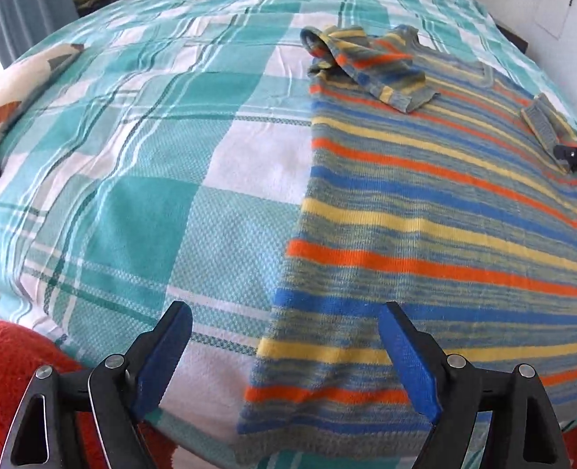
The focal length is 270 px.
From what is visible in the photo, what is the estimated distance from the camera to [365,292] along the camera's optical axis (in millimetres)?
143

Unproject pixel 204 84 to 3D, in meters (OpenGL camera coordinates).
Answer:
(-0.088, 0.158, -0.247)

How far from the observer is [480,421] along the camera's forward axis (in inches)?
4.28

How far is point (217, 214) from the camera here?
0.166 meters

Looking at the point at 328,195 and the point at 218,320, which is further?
the point at 328,195

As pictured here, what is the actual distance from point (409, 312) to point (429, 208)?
72mm

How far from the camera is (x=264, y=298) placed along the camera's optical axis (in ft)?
0.481

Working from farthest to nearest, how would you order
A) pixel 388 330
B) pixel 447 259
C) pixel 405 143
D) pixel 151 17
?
1. pixel 151 17
2. pixel 405 143
3. pixel 447 259
4. pixel 388 330

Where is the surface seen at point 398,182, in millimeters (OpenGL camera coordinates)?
(76, 35, -175)

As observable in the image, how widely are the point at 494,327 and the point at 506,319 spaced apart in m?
0.014

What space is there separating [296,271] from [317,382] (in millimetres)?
62

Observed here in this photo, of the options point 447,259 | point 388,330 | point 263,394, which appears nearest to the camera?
point 388,330

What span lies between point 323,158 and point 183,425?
192 millimetres

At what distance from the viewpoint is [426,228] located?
0.157 meters

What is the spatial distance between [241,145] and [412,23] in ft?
1.560

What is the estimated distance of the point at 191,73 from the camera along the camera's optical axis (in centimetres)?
26.0

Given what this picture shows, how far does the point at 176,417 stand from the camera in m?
0.125

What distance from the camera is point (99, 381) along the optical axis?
0.055 meters

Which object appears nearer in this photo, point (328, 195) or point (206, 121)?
point (328, 195)

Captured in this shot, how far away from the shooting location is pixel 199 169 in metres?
0.185

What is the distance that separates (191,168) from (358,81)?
0.582ft

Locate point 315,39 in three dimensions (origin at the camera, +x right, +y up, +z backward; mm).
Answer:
(28, 192, -218)

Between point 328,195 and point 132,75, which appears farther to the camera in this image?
point 132,75
